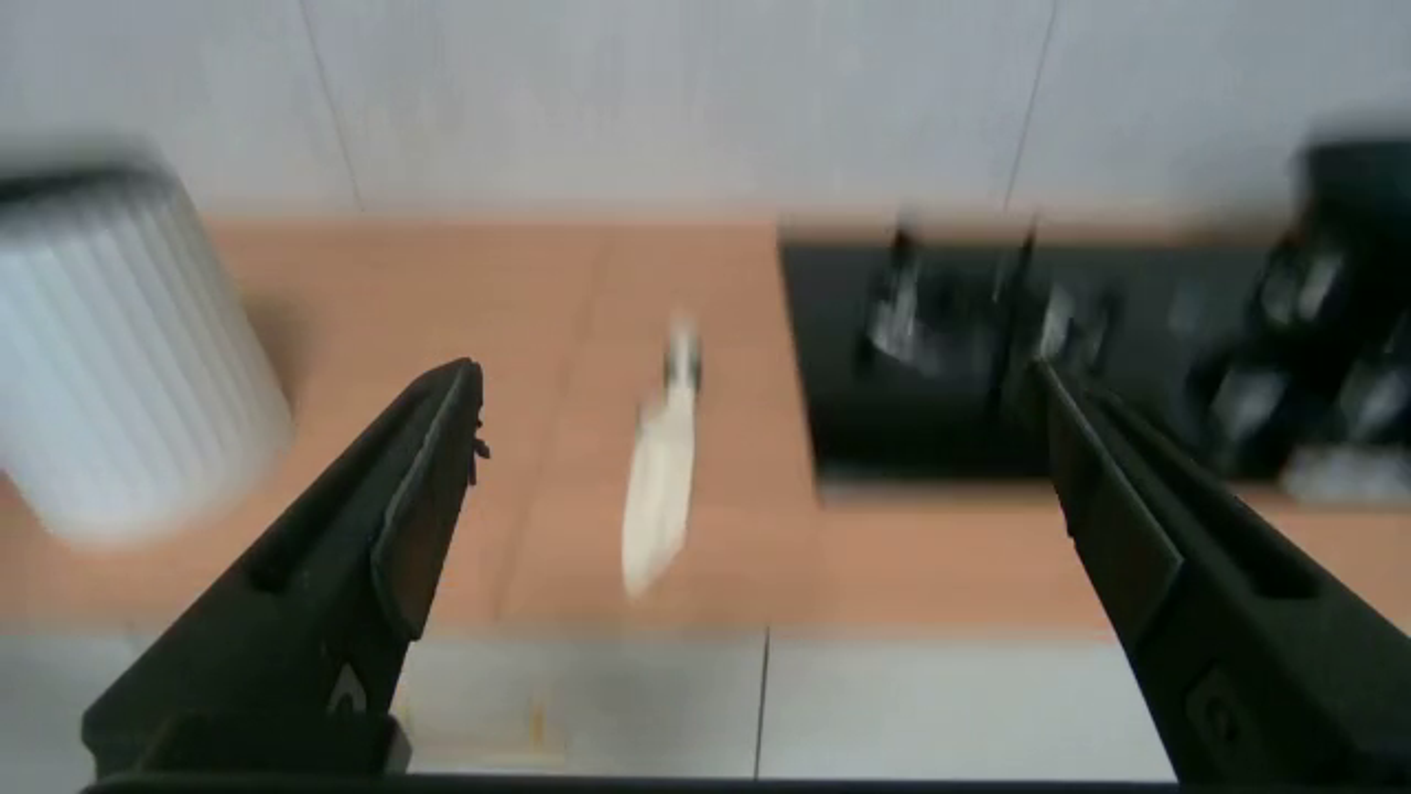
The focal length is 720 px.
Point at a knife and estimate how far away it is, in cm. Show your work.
Location: (658, 459)
Opposite edges: (633, 454), (692, 462)
Size in the image = √((692 - 633)² + (462 - 454)²) = 60 px
Physical size ≈ 3.9 cm
Depth = focal length × physical size / size in the image = 720 × 3.9 / 60 = 46.8 cm
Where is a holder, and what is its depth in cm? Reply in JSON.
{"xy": [122, 351], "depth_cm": 39.8}
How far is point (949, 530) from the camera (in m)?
0.44
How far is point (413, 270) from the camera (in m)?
0.69
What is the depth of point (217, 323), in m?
0.45
